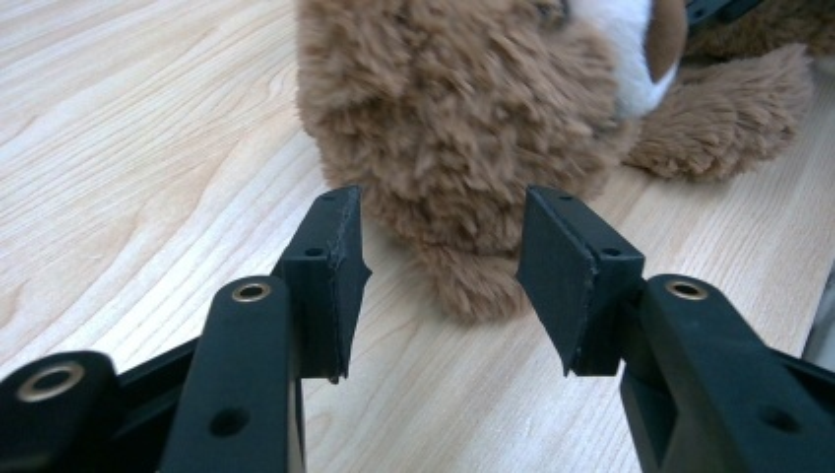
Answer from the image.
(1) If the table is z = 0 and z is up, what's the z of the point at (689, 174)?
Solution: It's 0.000 meters up.
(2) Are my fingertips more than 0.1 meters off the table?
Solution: No.
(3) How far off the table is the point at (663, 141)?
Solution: Its height is 0.015 meters.
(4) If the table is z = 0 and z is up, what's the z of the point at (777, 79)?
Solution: It's 0.043 meters up.
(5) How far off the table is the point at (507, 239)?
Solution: Its height is 0.027 meters.
